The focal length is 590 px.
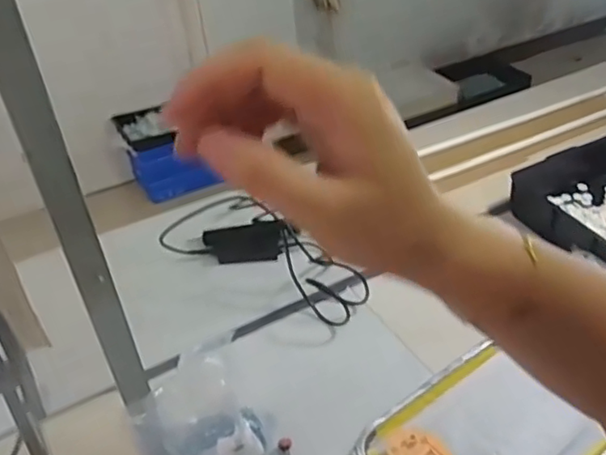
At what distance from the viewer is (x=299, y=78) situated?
201mm

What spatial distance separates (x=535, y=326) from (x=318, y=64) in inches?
6.19

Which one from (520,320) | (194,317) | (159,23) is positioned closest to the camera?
(520,320)

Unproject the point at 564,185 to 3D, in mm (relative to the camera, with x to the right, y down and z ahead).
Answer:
(674, -107, 1440)

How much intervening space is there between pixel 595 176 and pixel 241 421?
3.432 ft

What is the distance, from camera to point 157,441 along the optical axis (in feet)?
2.509

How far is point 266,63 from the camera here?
0.200m

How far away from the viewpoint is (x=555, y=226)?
1165 mm

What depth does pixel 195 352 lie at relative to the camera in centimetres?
84.6

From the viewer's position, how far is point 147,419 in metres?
0.753

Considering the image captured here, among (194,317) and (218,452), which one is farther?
(194,317)

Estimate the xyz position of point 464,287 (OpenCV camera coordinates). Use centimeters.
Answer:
(7.0, 2.6, 24.8)

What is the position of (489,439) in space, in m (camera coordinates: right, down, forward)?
(0.270, 0.307, 0.827)

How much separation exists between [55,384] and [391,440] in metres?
0.540

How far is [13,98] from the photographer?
493mm

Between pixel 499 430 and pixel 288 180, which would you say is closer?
pixel 288 180

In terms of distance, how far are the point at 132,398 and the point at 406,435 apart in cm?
36.1

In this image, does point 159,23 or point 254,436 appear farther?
point 159,23

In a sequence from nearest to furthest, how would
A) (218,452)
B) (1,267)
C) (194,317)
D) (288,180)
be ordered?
1. (288,180)
2. (1,267)
3. (218,452)
4. (194,317)

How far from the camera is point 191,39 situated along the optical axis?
2.550m

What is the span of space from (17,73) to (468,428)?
71.0cm

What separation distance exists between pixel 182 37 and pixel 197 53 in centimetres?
9.2

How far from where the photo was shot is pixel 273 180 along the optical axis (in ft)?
0.664
